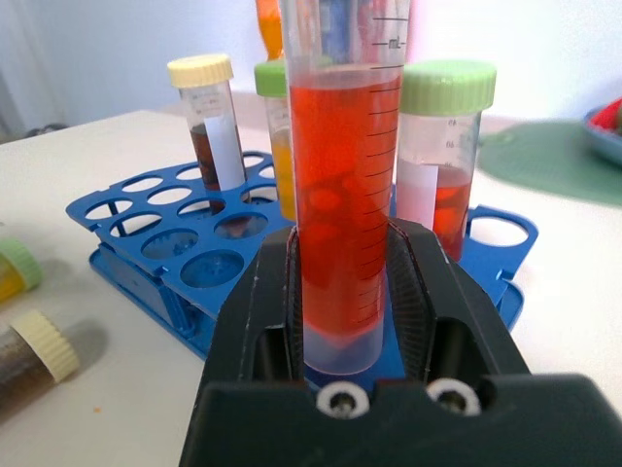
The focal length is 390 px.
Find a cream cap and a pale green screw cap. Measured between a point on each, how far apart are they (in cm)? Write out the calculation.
Cream cap: at (199, 70), depth ≈ 19.8 cm
Pale green screw cap: at (443, 88), depth ≈ 11.8 cm
Difference across the image ≈ 10.6 cm
Depth difference = 19.8 - 11.8 = 8.0 cm
Total distance = sqrt(difference across the image^2 + depth difference^2) = sqrt(10.6^2 + 8.0^2) = 13.3 cm
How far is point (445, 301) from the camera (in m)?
0.069
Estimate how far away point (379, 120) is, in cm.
8.5
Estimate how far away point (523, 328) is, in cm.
18.2
